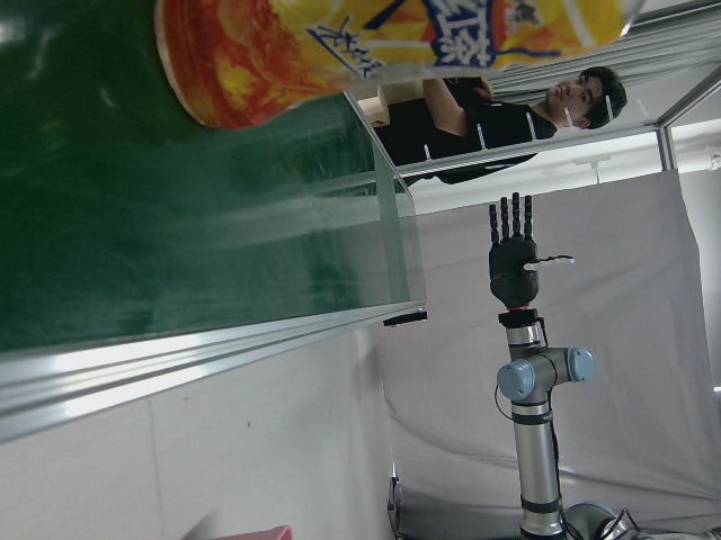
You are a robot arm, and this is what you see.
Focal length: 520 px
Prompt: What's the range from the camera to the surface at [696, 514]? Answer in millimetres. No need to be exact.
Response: 1420

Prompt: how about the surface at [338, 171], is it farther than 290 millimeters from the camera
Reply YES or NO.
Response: YES

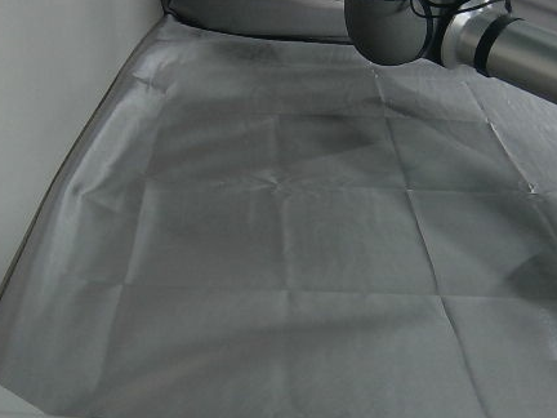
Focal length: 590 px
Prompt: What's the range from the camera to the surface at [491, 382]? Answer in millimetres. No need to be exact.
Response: 557

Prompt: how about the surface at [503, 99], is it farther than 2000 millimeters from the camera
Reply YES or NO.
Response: NO

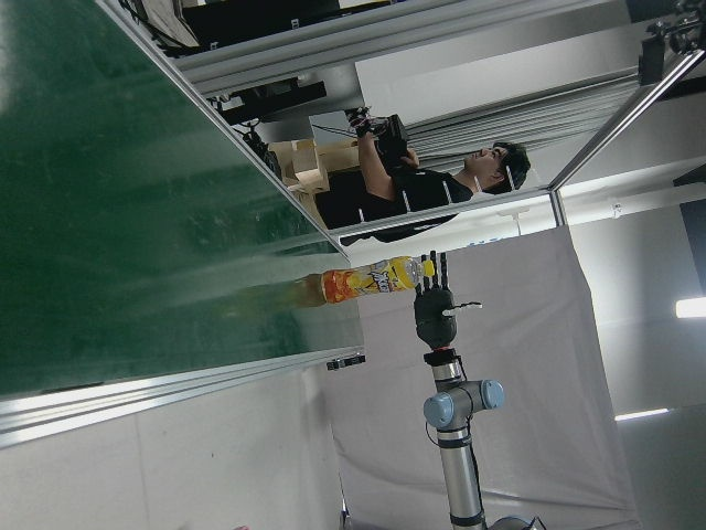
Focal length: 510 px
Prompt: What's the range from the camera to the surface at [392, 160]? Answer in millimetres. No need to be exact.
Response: 2270

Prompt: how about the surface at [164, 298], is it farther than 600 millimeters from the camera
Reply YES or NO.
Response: NO

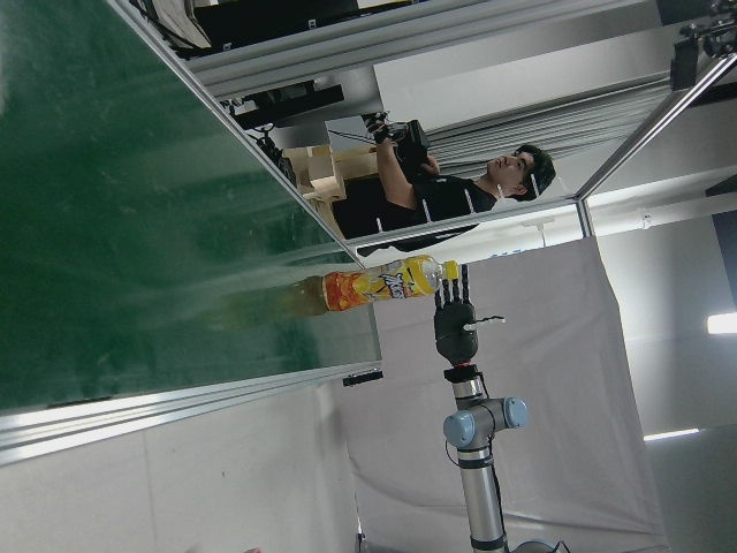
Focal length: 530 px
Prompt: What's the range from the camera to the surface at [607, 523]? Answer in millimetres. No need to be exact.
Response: 1609

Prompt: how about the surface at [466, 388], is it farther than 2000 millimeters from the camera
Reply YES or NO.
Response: NO

